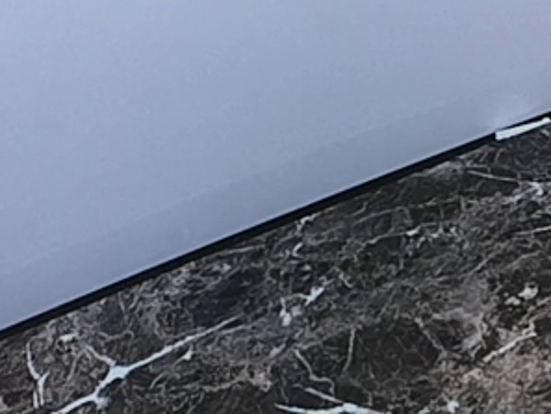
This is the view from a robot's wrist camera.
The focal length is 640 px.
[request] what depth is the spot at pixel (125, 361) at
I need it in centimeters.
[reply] 46.9 centimeters
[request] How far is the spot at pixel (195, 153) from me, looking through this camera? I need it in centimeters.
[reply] 52.0 centimeters
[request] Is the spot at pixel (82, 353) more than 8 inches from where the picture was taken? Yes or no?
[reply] Yes
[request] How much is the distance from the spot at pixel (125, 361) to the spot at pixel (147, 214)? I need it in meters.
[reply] 0.128 meters
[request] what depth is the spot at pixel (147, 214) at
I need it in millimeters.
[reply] 536 millimeters
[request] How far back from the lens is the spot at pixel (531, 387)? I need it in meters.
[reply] 0.368 meters
